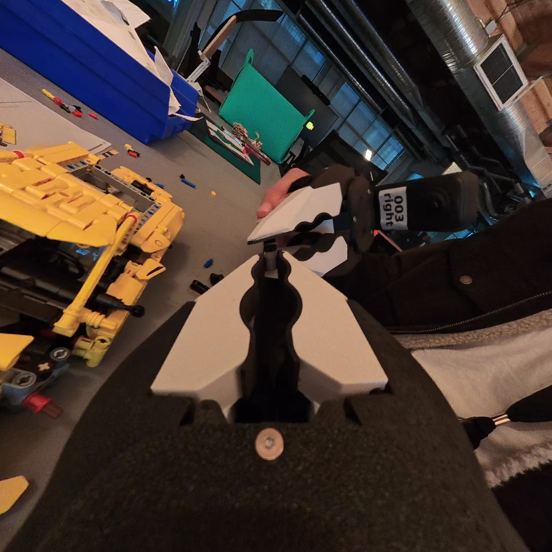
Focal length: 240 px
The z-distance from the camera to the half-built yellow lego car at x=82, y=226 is 0.130 m.
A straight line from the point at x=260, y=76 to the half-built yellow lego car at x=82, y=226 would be 1.348 m long.
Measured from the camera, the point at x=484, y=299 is 0.266 m away.
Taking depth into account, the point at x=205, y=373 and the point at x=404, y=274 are 0.351 m apart.
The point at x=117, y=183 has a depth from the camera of 0.220 m.
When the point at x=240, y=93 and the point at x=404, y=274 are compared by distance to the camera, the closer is the point at x=404, y=274.
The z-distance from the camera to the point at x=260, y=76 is 1.125 m.
